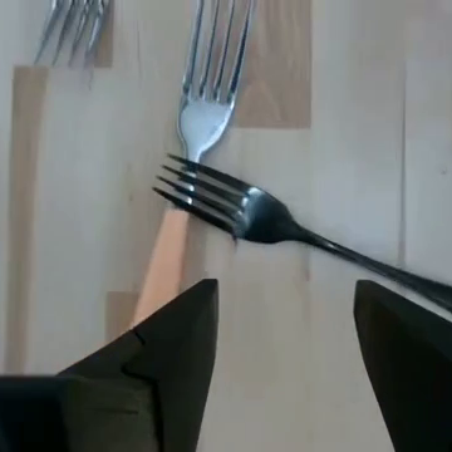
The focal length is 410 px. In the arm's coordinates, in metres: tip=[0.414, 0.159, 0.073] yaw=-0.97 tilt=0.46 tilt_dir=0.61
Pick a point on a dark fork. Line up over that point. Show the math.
Dark fork: at (338, 251)
Going straight down, the gripper lands at: (274, 285)
Error right in the picture ≈ 0.029 m
Error up in the picture ≈ 0.015 m
Picture right, in the arm's axes = (cos(yaw), sin(yaw)) = (cos(-0.97), sin(-0.97)) = (0.565, -0.825)
Picture up, in the arm's axes = (-sin(yaw), cos(yaw)) = (0.825, 0.565)
Move = error right × picture right + error up × picture up = 0.029 × (0.565, -0.825) + 0.015 × (0.825, 0.565) = (0.029, -0.015) m
New position = tip + move = (0.414, 0.159) + (0.029, -0.015) = (0.443, 0.144) m
Length of the move = √(0.029² + (-0.015)²) = 0.033 m
Lined up before the move (within 0.02 m)? 0.033 ≥ 0.02, so no
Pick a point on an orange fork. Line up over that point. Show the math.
Orange fork: at (166, 258)
Going straight down, the gripper lands at: (274, 285)
Error right in the picture ≈ -0.048 m
Error up in the picture ≈ 0.012 m
Picture right, in the arm's axes = (cos(yaw), sin(yaw)) = (cos(-0.97), sin(-0.97)) = (0.565, -0.825)
Picture up, in the arm's axes = (-sin(yaw), cos(yaw)) = (0.825, 0.565)
Move = error right × picture right + error up × picture up = -0.048 × (0.565, -0.825) + 0.012 × (0.825, 0.565) = (-0.017, 0.046) m
New position = tip + move = (0.414, 0.159) + (-0.017, 0.046) = (0.397, 0.205) m
Length of the move = √((-0.017)² + 0.046²) = 0.049 m
Lined up before the move (within 0.02 m)? 0.049 ≥ 0.02, so no
